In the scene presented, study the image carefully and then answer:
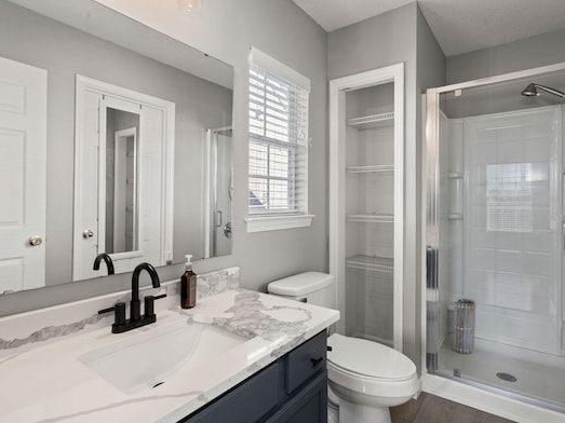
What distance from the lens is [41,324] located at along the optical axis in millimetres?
1003

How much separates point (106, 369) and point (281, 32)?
1977mm

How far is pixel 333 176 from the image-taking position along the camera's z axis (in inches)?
99.7

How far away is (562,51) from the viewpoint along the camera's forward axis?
2652 millimetres

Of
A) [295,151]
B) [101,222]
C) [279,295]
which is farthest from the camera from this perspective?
[295,151]

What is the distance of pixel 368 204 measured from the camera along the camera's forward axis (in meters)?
2.88

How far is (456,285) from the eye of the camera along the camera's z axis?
249cm

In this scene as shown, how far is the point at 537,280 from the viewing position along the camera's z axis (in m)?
2.31

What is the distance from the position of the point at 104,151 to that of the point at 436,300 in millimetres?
2224

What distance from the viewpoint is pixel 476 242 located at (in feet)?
8.16

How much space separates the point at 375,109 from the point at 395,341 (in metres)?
1.82

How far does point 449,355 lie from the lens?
2389 mm

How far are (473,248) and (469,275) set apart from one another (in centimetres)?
20

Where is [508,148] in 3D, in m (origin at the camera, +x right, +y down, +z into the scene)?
(1.53, -0.43, 2.29)

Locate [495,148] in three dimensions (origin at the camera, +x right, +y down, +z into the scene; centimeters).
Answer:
(147, -44, 235)

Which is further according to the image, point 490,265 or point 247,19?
point 490,265

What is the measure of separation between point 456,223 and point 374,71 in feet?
4.09

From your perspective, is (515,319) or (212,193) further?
(515,319)

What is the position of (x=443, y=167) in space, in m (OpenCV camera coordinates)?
(1.13, -0.31, 2.37)

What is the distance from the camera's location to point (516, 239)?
7.65 ft

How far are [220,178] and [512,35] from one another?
8.77 ft

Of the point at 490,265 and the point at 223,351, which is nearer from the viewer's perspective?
the point at 223,351

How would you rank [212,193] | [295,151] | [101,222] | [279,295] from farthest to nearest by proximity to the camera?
[295,151], [279,295], [212,193], [101,222]
